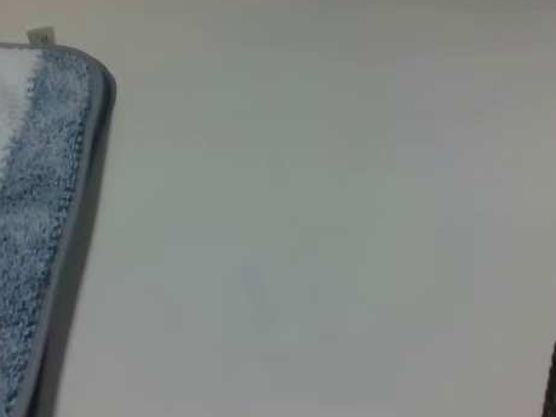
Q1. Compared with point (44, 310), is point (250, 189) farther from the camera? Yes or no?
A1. Yes

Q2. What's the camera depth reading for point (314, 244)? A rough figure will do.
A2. About 18 inches

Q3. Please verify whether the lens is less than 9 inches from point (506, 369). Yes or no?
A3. No

